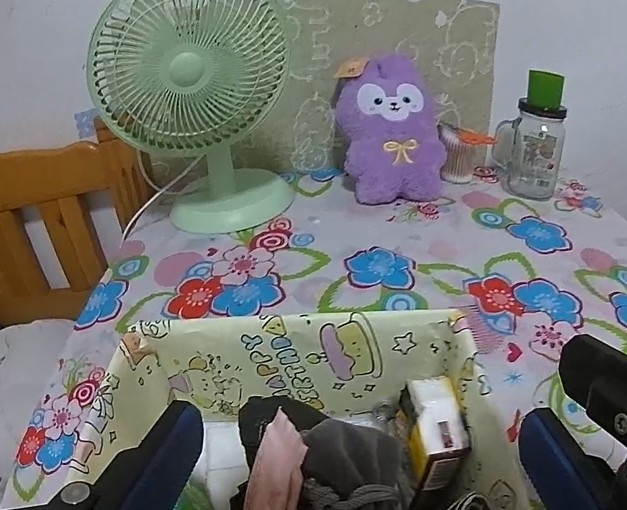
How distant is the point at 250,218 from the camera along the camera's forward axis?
0.535m

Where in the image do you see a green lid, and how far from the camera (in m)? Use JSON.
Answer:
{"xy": [546, 89], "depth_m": 0.487}

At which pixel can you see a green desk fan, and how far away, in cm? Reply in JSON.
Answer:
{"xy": [191, 88], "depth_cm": 39.2}

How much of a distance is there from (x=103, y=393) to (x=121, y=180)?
1.701 ft

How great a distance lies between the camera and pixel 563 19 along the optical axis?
0.542m

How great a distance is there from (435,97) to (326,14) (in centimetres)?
21.7

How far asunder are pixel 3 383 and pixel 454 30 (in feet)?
2.684

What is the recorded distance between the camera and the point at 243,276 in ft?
1.457

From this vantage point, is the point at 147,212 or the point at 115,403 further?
the point at 147,212

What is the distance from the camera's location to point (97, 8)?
51.9 cm

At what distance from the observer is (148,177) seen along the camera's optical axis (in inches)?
25.77

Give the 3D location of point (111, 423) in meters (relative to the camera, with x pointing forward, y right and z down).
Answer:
(0.188, -0.106, 0.083)

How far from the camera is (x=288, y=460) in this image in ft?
0.534

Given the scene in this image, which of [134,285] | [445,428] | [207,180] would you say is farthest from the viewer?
[207,180]

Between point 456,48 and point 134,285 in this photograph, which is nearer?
point 134,285

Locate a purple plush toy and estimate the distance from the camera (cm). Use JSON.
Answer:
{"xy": [391, 131], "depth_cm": 53.6}

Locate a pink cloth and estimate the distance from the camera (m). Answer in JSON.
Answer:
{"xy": [271, 490], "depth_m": 0.161}

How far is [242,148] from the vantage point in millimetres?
667

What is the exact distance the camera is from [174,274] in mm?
459

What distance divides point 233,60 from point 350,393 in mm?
333

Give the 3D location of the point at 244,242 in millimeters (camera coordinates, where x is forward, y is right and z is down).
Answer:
(506, -83, -15)

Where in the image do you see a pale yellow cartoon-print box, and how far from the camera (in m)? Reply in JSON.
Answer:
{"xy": [285, 352], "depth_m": 0.239}
